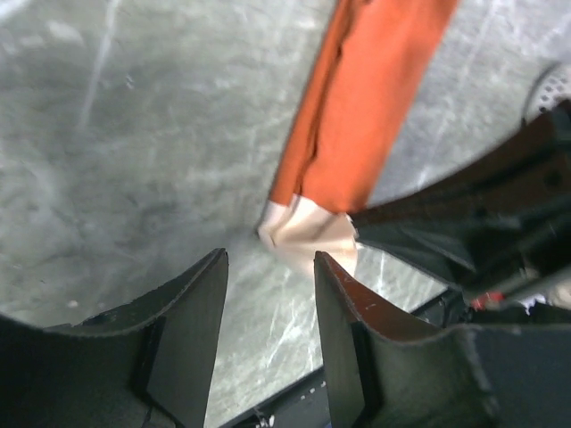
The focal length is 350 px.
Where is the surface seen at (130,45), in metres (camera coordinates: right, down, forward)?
(-0.055, -0.061, 0.124)

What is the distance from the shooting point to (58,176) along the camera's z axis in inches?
4.77

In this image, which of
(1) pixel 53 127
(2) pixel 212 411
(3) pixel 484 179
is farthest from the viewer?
(2) pixel 212 411

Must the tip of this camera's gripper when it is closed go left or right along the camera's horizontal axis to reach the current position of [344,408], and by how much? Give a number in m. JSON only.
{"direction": "right", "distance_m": 0.020}

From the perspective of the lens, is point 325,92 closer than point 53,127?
No

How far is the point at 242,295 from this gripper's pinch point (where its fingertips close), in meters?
0.061

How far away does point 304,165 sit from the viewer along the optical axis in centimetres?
19.0

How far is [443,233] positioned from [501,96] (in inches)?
10.56

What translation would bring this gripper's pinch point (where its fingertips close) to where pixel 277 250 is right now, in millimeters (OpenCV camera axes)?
(2, 2, 50)

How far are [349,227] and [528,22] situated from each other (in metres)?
0.333

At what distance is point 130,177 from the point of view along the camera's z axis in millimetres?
138

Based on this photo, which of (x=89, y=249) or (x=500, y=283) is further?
(x=500, y=283)

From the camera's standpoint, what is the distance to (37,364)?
4.1 cm

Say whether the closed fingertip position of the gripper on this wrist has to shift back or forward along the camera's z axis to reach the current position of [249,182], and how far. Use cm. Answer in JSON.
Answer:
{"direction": "forward", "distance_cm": 2.9}

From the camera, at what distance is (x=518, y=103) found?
412 millimetres

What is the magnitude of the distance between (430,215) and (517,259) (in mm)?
46

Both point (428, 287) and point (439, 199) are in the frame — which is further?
point (428, 287)

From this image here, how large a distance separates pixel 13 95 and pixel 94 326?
84mm

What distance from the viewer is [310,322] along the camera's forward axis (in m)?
0.255

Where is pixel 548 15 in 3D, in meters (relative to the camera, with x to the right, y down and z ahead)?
(0.295, -0.225, 0.388)

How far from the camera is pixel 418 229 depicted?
7.58 inches

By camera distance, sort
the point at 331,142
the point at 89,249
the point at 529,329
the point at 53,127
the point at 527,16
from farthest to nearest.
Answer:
the point at 527,16 → the point at 331,142 → the point at 89,249 → the point at 53,127 → the point at 529,329

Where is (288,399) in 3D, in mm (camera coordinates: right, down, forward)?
(3, 142, 268)

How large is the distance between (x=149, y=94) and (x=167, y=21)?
2.7 centimetres

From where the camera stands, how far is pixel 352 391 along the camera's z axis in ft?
0.223

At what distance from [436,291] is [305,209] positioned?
29.7 cm

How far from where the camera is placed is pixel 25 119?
0.361 ft
